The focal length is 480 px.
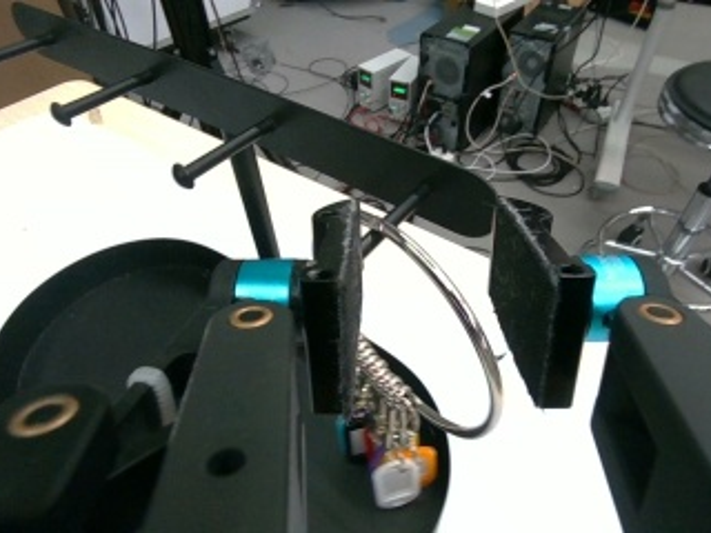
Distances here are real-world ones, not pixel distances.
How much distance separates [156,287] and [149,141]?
9.10 inches

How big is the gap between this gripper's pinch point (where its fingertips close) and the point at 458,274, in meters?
0.274

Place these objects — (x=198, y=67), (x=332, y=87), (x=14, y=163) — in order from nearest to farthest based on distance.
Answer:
(x=198, y=67)
(x=14, y=163)
(x=332, y=87)

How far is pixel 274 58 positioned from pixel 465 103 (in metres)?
1.003

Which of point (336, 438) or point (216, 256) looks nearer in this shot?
point (336, 438)

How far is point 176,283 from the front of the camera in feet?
1.210

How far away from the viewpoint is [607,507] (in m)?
0.247

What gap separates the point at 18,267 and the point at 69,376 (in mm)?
126

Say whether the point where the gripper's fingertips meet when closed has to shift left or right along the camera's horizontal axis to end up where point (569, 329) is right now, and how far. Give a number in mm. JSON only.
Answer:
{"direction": "right", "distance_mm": 20}

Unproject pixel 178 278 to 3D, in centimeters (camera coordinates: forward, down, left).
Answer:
(37.2, 0.9, 13.2)

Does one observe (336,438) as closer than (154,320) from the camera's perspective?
Yes

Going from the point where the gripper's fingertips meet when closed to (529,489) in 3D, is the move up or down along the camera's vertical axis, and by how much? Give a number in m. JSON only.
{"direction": "down", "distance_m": 0.115}

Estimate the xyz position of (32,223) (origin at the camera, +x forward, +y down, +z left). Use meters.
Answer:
(0.427, -0.037, 0.274)

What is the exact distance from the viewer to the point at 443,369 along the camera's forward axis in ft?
1.019

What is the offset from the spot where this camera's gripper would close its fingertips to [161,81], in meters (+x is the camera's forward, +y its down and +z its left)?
(0.089, -0.082, 0.095)

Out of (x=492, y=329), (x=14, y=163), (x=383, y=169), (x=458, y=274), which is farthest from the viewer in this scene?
(x=14, y=163)

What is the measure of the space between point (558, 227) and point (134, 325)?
4.053 ft

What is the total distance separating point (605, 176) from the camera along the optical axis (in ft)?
4.413

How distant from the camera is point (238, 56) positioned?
211.7 cm

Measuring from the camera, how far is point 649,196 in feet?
4.585

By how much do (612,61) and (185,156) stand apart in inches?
81.66

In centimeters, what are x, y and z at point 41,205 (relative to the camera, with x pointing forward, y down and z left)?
(44.4, -5.4, 27.7)

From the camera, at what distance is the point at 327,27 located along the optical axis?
2299 millimetres

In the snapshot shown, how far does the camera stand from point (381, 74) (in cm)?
163.6

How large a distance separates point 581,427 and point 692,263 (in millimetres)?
1148

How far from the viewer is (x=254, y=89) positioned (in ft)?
0.568

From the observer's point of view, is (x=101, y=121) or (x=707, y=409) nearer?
(x=707, y=409)
